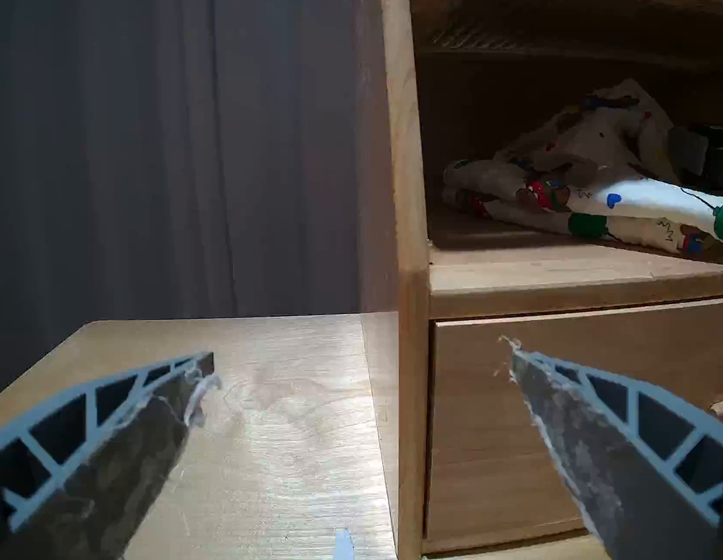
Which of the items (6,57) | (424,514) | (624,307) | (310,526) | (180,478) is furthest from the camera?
(6,57)

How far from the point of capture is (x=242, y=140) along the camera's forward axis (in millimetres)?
1014

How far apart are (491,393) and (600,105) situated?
0.283 m

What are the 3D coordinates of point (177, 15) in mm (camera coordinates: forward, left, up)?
(908, 446, 627)

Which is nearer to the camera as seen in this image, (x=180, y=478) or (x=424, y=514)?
(x=424, y=514)

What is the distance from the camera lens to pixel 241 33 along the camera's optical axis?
36.88 inches

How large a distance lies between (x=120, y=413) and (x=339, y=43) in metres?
1.067

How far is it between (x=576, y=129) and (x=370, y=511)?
329mm

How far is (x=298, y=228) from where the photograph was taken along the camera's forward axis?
3.580ft

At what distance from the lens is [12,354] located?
1.149 m

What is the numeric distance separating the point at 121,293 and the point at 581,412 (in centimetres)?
124.5

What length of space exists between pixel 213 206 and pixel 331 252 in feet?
1.063

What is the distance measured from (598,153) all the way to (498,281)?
18.8 centimetres

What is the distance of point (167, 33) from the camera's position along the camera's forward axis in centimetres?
91.7

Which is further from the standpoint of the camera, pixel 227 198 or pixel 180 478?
pixel 227 198

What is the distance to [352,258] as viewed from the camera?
3.674ft

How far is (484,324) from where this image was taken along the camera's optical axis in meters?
0.190

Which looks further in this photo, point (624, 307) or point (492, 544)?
point (492, 544)

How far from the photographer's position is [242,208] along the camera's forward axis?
41.98 inches

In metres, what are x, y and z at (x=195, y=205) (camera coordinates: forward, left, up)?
(1.054, 0.425, 0.185)

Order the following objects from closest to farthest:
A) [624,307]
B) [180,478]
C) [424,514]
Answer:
1. [624,307]
2. [424,514]
3. [180,478]

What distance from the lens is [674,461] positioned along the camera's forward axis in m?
0.062

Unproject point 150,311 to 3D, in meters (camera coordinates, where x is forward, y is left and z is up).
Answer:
(1.135, 0.578, -0.090)
